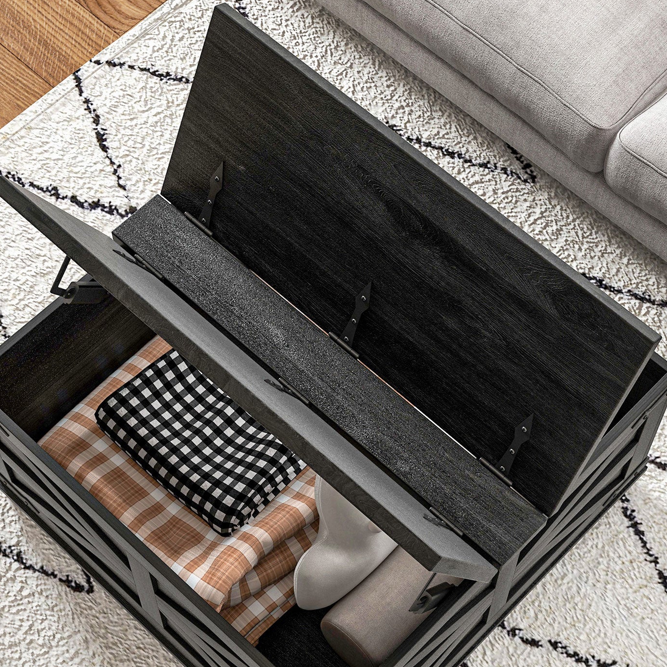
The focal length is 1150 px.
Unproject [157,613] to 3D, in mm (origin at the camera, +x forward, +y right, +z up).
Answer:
(1650, -254, -405)

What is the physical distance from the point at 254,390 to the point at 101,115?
1208 mm

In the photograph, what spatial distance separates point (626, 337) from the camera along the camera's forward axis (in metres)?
1.28

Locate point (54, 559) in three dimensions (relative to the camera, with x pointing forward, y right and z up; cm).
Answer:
(186, -45, -37)

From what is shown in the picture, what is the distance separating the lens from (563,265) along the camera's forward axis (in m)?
1.32

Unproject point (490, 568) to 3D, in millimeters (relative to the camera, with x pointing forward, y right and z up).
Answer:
(1354, 186, -278)

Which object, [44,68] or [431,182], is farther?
[44,68]

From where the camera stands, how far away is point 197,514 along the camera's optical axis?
5.49 feet

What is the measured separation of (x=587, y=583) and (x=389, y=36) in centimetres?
109

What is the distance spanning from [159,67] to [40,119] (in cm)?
27

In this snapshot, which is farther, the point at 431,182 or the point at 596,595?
the point at 596,595

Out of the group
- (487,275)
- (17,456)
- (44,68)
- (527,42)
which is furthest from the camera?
(44,68)

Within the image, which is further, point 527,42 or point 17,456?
point 527,42

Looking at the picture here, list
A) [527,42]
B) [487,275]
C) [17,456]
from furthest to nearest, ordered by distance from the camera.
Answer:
[527,42]
[17,456]
[487,275]

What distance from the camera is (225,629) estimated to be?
141 cm

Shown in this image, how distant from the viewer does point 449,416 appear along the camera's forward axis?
4.80 ft

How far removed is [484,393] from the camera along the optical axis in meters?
1.42

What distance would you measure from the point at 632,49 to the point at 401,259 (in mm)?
766

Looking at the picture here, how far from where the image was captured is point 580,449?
1.35 m

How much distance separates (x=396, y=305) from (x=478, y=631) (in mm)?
572

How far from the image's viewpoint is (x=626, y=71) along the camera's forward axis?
1.95m

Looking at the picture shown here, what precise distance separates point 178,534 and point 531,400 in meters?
0.58

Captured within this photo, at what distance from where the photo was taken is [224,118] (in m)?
1.56
